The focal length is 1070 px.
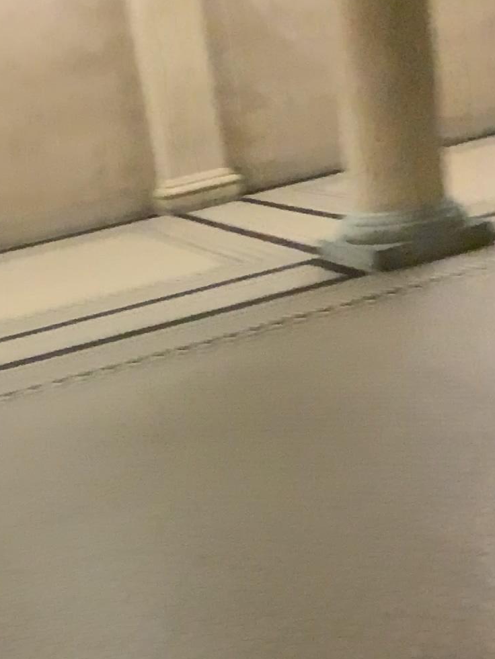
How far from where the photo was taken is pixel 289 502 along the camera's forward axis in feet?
10.6

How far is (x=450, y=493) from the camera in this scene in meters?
3.13

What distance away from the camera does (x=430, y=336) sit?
4657 millimetres

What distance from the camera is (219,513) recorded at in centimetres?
325

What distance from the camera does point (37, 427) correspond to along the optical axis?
4.34 meters

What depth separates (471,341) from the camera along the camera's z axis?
14.8 feet

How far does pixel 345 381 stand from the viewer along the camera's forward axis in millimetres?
4266

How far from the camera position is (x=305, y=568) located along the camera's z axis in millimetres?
2832

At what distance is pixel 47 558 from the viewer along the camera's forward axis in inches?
123
